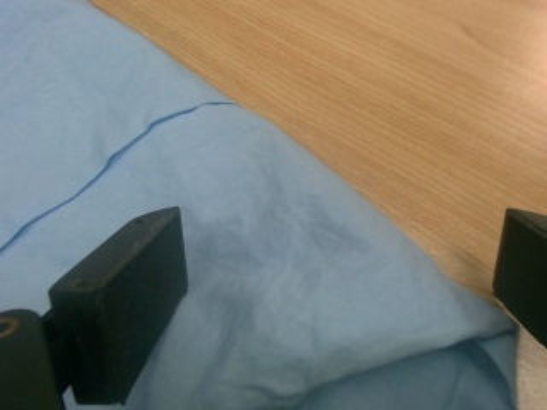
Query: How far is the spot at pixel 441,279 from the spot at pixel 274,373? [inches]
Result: 1.8
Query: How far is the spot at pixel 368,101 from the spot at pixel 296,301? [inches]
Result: 3.3
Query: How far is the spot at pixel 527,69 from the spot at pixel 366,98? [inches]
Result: 2.5
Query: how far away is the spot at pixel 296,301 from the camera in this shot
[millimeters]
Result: 86
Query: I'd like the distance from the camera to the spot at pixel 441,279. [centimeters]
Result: 8.6
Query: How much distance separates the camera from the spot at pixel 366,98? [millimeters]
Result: 135
